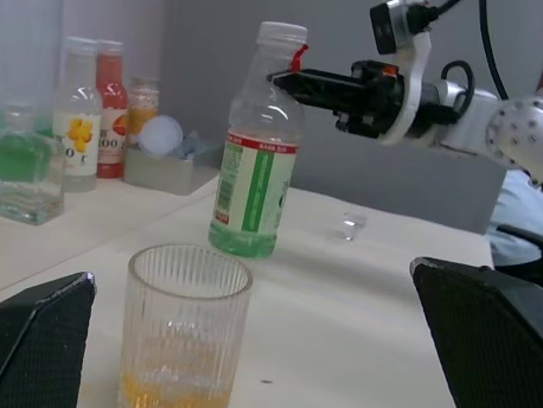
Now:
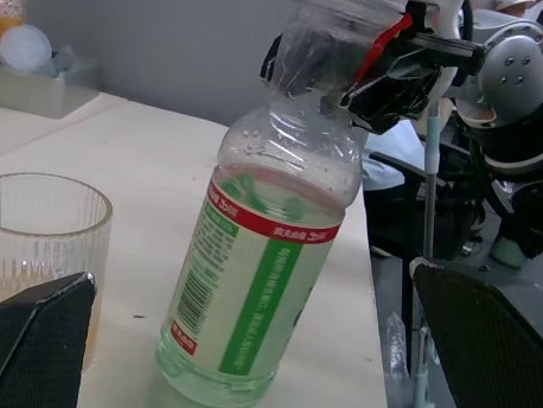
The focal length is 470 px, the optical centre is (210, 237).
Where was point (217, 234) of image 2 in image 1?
moved
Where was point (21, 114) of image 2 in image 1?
[155, 192]
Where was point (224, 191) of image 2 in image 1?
moved
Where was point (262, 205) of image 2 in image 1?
moved
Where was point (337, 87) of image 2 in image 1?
moved
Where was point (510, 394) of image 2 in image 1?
on the gripper
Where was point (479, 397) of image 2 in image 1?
on the gripper
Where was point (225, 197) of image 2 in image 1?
moved
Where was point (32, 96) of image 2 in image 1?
[164, 176]
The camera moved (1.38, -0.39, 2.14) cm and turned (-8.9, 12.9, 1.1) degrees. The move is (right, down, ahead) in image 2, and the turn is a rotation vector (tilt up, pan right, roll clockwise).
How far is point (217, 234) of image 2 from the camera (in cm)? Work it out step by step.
Same point in image 1: it moved, so can't triangulate
Depth ≈ 19.3 cm
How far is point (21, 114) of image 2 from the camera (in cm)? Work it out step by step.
Same point in image 1: (155, 192)
Lens distortion: small
Corrected for the turn = (155, 192) rotated by (8.9, -12.9, -1.1) degrees = (38, 114)
Disparity in x = 38 - 21 = 17 px
Pixels from centre = 38 - 210 = -172 px
Depth = (focal length × move right - pixels from centre × move ahead) / disparity = (470 × 1.38 - (-172) × 2.14) / 17 = (648.6 - (-368.08)) / 17 = 1016.68 / 17 = 59.8 cm
